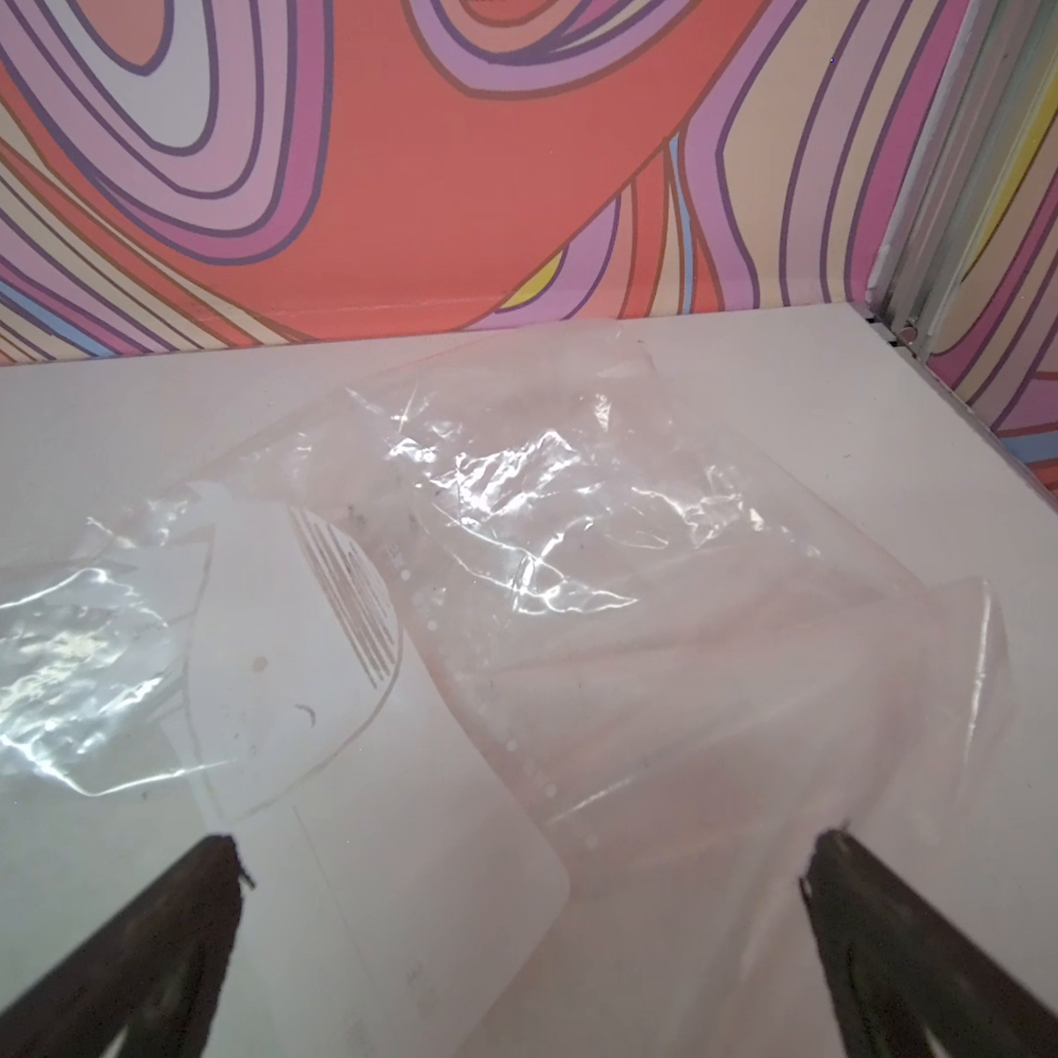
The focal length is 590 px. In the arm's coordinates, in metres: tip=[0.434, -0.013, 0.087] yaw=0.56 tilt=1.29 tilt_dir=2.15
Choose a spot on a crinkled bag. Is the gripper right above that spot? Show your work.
Crinkled bag: pixel (536, 549)
Going straight down, the gripper lands at: (530, 988)
Gap right in the image ≈ 0.004 m
Gap up in the image ≈ 0.142 m
Image right, in the arm's axes = (cos(yaw), sin(yaw)) = (cos(0.56), sin(0.56)) = (0.847, 0.531)
Image up, in the arm's axes = (-sin(yaw), cos(yaw)) = (-0.531, 0.847)
Move = gap right × image right + gap up × image up = 0.004 × (0.847, 0.531) + 0.142 × (-0.531, 0.847) = (-0.072, 0.122) m
Goal = tip + move = (0.434, -0.013) + (-0.072, 0.122) = (0.362, 0.109) m
Length of the move = √((-0.072)² + 0.122²) = 0.142 m
Lined up (within 0.02 m)? 0.142 ≥ 0.02, so no
